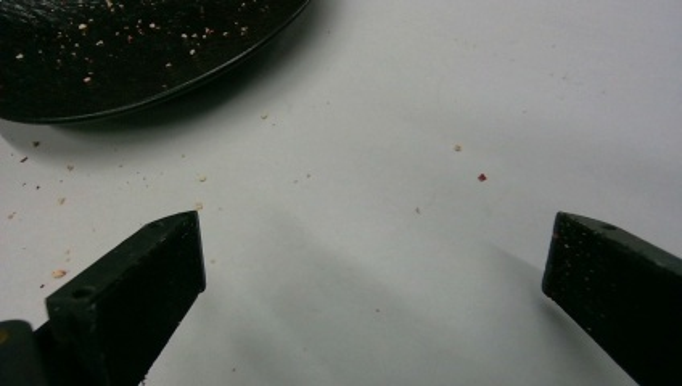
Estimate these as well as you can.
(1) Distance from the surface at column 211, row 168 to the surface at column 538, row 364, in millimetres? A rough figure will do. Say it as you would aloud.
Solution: One hundred thirty-three millimetres.
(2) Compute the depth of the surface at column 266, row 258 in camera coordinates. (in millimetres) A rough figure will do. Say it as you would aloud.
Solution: One hundred twenty-one millimetres.
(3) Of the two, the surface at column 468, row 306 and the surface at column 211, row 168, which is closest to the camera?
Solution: The surface at column 468, row 306.
